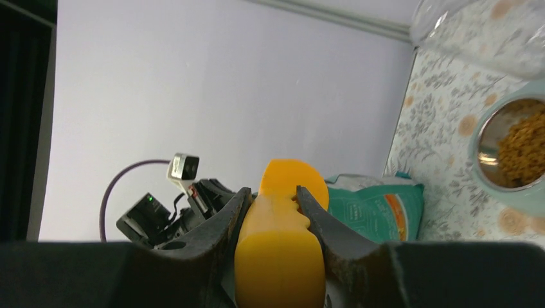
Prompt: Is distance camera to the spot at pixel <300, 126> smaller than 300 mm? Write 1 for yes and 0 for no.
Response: 0

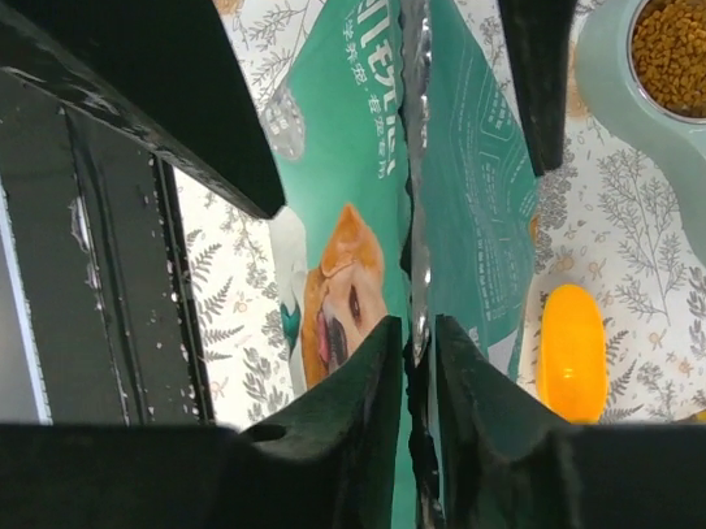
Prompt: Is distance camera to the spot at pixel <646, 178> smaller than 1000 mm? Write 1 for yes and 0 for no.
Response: 1

